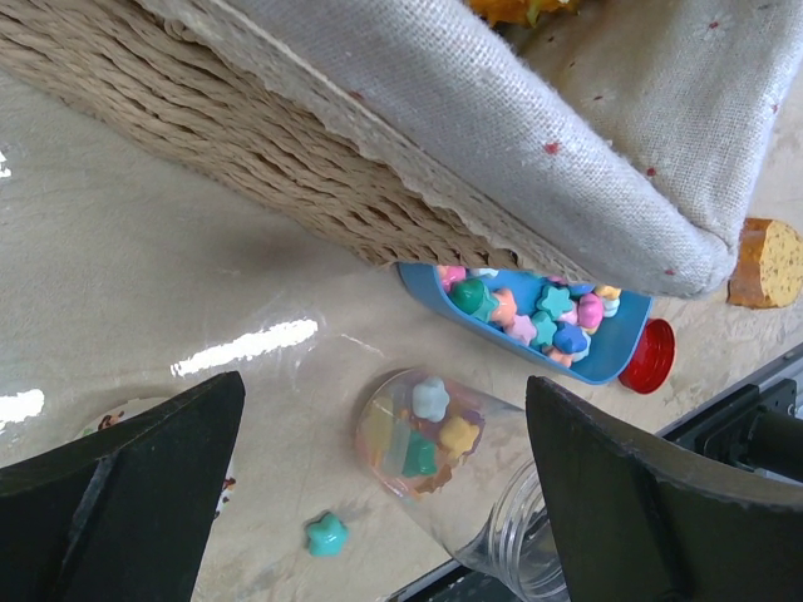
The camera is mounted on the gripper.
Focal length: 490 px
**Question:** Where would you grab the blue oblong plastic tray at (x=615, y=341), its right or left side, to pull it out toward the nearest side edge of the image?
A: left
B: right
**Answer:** B: right

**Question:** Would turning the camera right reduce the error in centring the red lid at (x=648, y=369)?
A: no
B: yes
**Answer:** B: yes

